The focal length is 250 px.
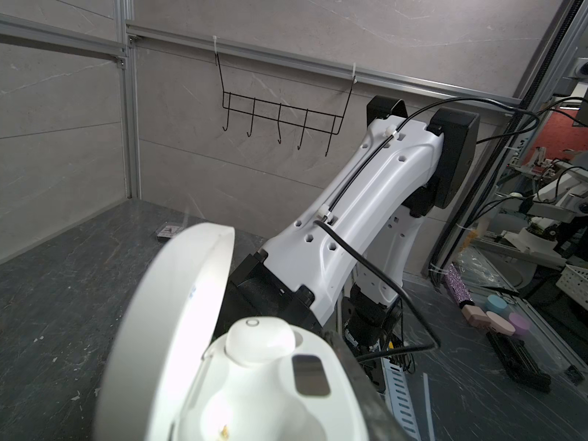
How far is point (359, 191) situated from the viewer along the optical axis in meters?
0.21

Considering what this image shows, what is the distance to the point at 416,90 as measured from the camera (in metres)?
0.60

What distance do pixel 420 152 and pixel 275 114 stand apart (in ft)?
1.75

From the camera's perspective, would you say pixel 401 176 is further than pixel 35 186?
No

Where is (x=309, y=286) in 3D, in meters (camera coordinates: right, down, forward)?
(0.010, 0.043, 0.178)

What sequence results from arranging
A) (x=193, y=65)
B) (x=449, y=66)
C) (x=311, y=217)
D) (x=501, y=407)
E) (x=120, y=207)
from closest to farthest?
1. (x=311, y=217)
2. (x=501, y=407)
3. (x=449, y=66)
4. (x=193, y=65)
5. (x=120, y=207)

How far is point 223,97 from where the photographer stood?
2.235 feet

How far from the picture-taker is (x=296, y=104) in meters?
0.66

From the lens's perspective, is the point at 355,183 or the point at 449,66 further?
the point at 449,66

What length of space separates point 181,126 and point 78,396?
25.60 inches

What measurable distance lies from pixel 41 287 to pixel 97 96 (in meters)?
0.47

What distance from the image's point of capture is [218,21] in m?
0.61

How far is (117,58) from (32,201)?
1.378 ft

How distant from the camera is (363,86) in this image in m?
0.63

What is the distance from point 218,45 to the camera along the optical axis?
0.61 metres

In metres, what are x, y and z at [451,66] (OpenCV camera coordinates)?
(0.366, -0.337, 0.594)

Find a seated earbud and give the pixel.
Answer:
(261, 342)

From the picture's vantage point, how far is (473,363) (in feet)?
1.86
